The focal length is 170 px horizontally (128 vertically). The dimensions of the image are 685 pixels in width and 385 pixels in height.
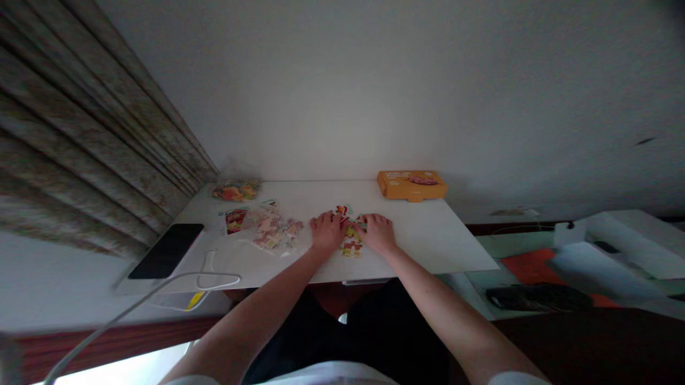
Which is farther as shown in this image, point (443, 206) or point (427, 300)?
point (443, 206)

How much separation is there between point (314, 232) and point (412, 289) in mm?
271

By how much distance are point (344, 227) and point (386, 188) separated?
24.2 centimetres

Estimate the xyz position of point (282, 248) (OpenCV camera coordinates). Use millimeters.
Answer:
(-146, 185, 423)

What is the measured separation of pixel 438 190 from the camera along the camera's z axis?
0.603 meters

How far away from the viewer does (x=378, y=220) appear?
0.483 metres

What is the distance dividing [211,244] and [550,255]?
105.1 cm

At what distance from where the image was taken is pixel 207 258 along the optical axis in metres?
0.387

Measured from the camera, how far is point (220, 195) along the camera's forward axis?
575 mm

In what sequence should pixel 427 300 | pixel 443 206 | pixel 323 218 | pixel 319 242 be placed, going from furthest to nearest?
pixel 443 206, pixel 323 218, pixel 319 242, pixel 427 300

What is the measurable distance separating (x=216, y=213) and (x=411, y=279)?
1.948 feet

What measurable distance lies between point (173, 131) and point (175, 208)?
29.9 cm

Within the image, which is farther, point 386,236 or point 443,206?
point 443,206

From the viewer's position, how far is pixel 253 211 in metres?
0.494

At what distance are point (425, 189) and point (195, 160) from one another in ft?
2.582

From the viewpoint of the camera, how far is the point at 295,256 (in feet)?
1.306

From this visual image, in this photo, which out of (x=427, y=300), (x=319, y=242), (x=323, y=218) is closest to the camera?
(x=427, y=300)

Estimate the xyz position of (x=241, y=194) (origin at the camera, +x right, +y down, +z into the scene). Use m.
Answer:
(-0.334, 0.006, 0.568)

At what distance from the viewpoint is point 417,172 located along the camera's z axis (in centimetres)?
68.2

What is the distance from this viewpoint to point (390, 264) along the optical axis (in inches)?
15.32

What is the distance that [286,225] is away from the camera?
48.8 centimetres

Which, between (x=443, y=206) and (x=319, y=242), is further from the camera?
(x=443, y=206)

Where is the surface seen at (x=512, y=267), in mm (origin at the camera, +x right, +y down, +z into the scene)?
(679, 387, 655)
